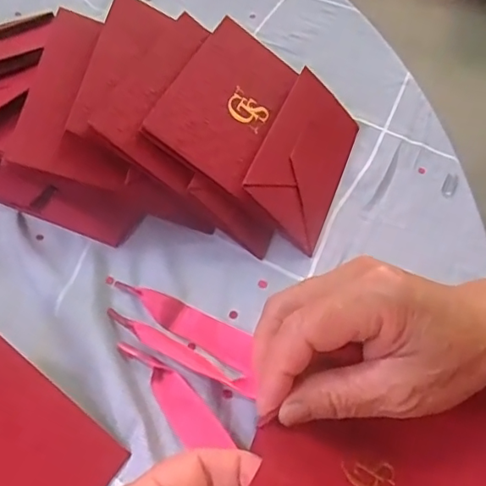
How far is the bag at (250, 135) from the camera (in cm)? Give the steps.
Edges: (182, 69), (337, 188)
Actual size ≈ 14.0 cm
Apparent size = √((337 − 182)² + (188 − 69)²) = 195 px
Focal length ≈ 550 px
Distance = focal length × actual size ÷ apparent size = 550 × 14.0 ÷ 195 = 39.5 cm
